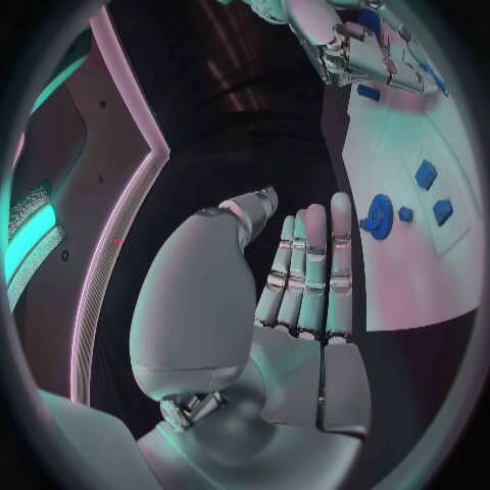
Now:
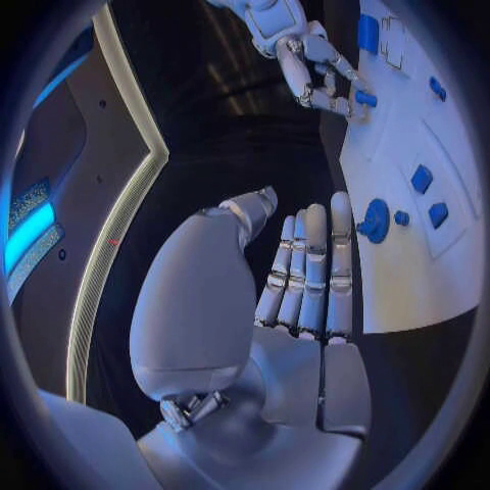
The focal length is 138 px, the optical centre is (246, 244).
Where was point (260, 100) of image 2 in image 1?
[261, 97]
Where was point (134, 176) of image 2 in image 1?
[134, 175]
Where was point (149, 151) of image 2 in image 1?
[150, 150]
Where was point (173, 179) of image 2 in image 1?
[173, 177]
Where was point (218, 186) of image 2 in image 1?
[220, 184]
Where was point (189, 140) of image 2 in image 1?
[189, 138]
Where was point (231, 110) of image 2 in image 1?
[231, 107]
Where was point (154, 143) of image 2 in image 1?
[155, 142]
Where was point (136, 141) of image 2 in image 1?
[136, 140]
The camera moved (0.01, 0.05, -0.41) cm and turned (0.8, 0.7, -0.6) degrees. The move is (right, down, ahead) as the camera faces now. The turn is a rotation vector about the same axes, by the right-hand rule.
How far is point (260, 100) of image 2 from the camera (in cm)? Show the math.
Match in image 1: (261, 97)
Lens distortion: small
Corrected for the turn = (261, 97) rotated by (-0.8, -0.7, 0.6) degrees = (261, 101)
Shift in x = 261 − 260 = 1 px, too small to triangulate
Depth ≈ 71.9 cm
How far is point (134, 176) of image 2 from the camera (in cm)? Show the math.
Match in image 1: (134, 175)
Lens distortion: too large to triangulate
Depth ≈ 101.1 cm
